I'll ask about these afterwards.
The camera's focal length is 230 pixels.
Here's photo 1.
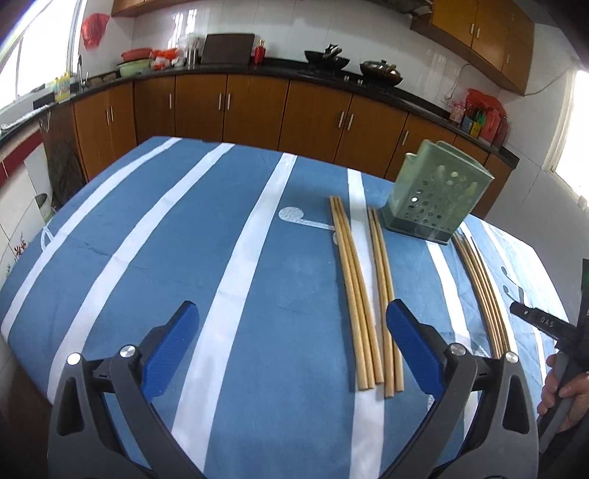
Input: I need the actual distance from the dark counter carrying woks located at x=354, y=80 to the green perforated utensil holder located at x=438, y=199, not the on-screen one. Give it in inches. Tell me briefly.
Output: Roughly 55.5 inches in a straight line.
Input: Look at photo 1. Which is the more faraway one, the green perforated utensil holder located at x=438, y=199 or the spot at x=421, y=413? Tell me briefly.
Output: The green perforated utensil holder located at x=438, y=199 is further.
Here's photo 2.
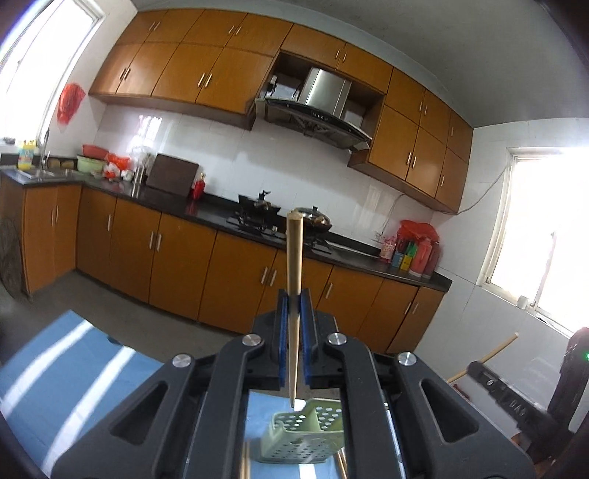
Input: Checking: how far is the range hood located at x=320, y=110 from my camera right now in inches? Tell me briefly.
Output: 51.1 inches from the camera.
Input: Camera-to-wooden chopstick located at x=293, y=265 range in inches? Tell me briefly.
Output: 4.1 inches or so.
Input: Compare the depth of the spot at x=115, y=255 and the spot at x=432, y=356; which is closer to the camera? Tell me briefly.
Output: Going with the spot at x=115, y=255.
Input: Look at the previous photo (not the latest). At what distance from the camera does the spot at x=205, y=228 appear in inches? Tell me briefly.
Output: About 9.8 inches.
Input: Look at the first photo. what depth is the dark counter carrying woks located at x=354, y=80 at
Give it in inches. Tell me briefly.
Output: 47.9 inches, roughly.
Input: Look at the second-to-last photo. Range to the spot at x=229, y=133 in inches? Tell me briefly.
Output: 52.5 inches, roughly.
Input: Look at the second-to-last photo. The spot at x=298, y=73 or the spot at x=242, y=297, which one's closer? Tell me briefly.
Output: Pretty sure it's the spot at x=242, y=297.
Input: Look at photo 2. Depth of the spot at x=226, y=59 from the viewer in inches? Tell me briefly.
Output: Maybe 47.6 inches.
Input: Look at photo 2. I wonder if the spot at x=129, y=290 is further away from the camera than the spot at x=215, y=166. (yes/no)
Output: no
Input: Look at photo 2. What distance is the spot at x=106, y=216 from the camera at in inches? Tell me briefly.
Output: About 45.0 inches from the camera.
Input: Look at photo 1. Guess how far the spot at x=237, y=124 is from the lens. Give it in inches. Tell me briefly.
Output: Maybe 50.7 inches.
